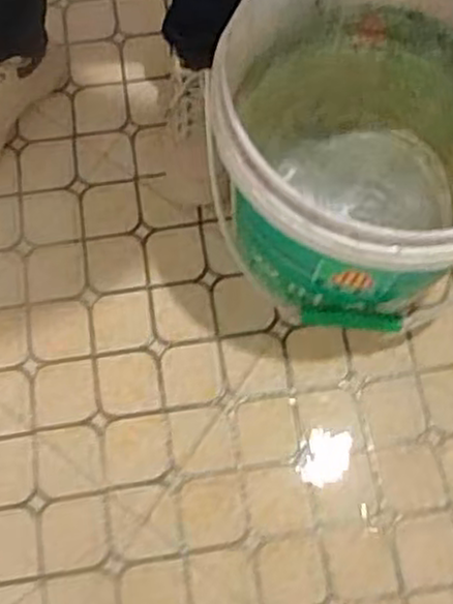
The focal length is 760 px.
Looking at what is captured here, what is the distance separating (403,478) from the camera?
0.838 m

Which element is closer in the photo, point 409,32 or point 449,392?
point 409,32

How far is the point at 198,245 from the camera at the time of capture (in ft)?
2.951

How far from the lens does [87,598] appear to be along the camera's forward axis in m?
0.797

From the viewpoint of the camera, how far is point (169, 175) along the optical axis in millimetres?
890

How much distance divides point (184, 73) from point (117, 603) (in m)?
0.562

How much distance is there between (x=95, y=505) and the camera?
0.820 meters

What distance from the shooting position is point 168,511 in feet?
2.695

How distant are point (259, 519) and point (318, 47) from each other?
0.494m

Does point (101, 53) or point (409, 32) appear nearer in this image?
point (409, 32)

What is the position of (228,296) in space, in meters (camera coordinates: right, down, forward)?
(0.002, -0.009, 0.881)

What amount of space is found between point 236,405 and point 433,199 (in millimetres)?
318

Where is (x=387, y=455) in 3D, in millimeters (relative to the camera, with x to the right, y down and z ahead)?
(171, 160, 843)

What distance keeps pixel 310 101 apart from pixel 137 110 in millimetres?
241

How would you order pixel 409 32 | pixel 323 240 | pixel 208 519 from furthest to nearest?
pixel 208 519 → pixel 409 32 → pixel 323 240

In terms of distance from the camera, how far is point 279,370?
0.863 meters

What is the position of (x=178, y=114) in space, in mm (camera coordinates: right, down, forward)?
(-57, -222, 870)

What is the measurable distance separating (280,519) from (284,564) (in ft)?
0.135

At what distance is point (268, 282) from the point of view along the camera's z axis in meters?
0.802

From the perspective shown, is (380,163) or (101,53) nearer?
(380,163)

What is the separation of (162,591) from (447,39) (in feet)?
2.029

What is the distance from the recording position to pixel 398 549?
820mm

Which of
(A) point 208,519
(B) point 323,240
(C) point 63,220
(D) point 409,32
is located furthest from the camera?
(C) point 63,220
